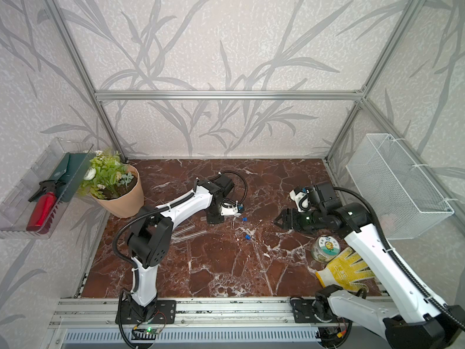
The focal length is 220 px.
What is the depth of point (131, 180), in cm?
93.5
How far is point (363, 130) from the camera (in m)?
0.999
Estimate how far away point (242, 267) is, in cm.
85.1
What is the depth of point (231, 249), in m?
0.895
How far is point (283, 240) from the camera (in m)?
0.923
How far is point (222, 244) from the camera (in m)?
0.911
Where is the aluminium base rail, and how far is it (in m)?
(273, 315), 0.748 m
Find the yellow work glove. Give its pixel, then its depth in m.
(340, 271), 0.833 m
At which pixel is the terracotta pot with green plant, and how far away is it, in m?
(117, 188), 0.954 m
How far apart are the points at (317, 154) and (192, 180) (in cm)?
74.7
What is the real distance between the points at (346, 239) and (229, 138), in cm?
79.8
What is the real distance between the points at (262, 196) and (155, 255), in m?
0.686
